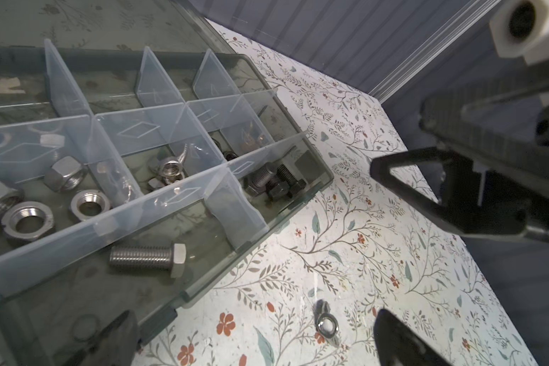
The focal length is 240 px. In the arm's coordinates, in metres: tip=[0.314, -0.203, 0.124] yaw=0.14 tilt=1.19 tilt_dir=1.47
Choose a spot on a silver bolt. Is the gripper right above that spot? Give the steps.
Silver bolt: at (126, 257)
Going straight down, the gripper lands at: (176, 348)
Offset right in the image ≈ -0.049 m
Offset up in the image ≈ 0.045 m
Image right, in the arm's axes = (cos(yaw), sin(yaw)) = (cos(0.14), sin(0.14)) = (0.990, 0.140)
Image up, in the arm's axes = (-sin(yaw), cos(yaw)) = (-0.140, 0.990)
Move = offset right × image right + offset up × image up = -0.049 × (0.990, 0.140) + 0.045 × (-0.140, 0.990) = (-0.055, 0.038) m
Goal = tip + move = (0.314, -0.203) + (-0.055, 0.038) = (0.259, -0.165) m
Distance to move = √((-0.055)² + 0.038²) = 0.067 m
Lined up (within 0.02 m)? 0.067 ≥ 0.02, so no
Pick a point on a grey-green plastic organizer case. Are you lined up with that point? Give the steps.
Grey-green plastic organizer case: at (55, 294)
Going straight down, the gripper lands at: (176, 348)
Offset right in the image ≈ -0.081 m
Offset up in the image ≈ 0.022 m
Image right, in the arm's axes = (cos(yaw), sin(yaw)) = (cos(0.14), sin(0.14)) = (0.990, 0.140)
Image up, in the arm's axes = (-sin(yaw), cos(yaw)) = (-0.140, 0.990)
Move = offset right × image right + offset up × image up = -0.081 × (0.990, 0.140) + 0.022 × (-0.140, 0.990) = (-0.083, 0.010) m
Goal = tip + move = (0.314, -0.203) + (-0.083, 0.010) = (0.231, -0.193) m
Distance to move = √((-0.083)² + 0.010²) = 0.084 m
Lined up (within 0.02 m)? 0.084 ≥ 0.02, so no
